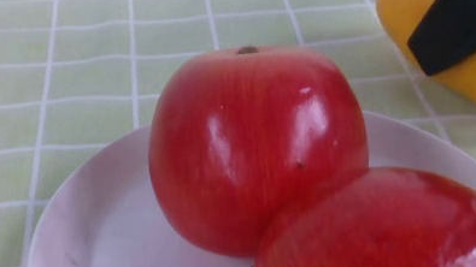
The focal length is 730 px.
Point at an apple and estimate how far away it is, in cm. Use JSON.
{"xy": [256, 124], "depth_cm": 23.0}
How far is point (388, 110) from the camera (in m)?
0.360
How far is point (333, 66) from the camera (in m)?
0.251
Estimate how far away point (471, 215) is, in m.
0.186
